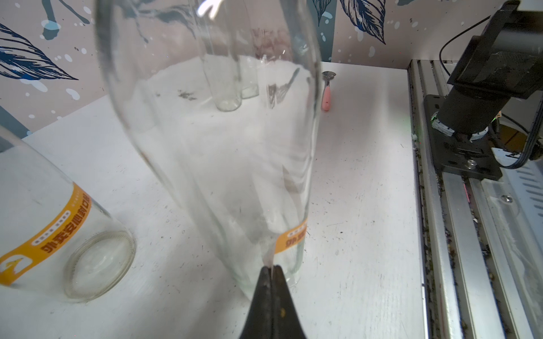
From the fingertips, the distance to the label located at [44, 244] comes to 163 mm.
